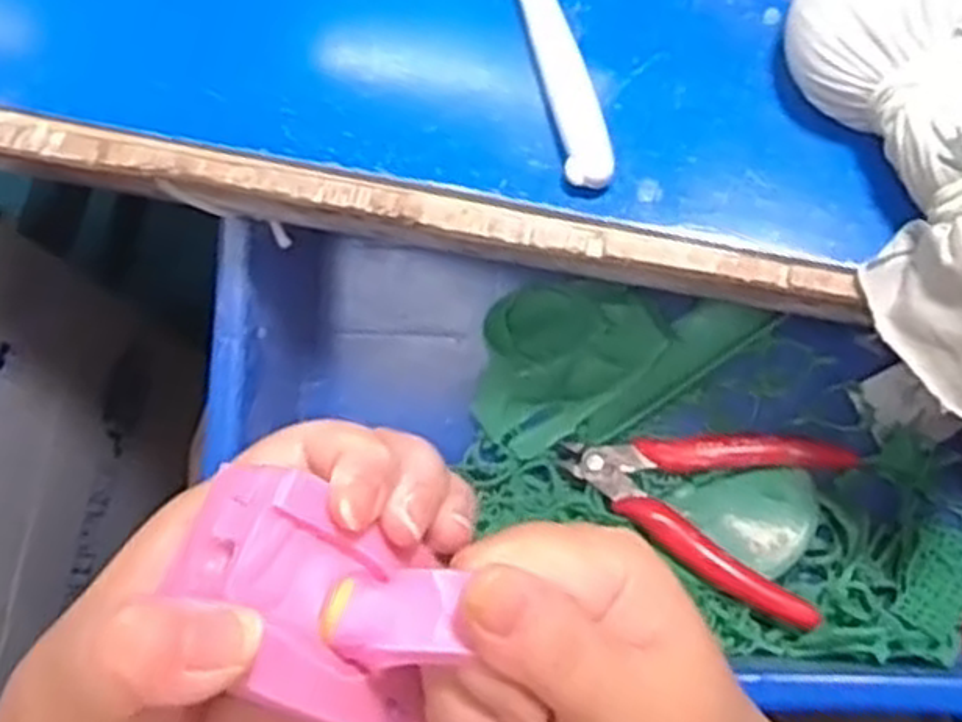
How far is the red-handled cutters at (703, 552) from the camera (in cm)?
44.5
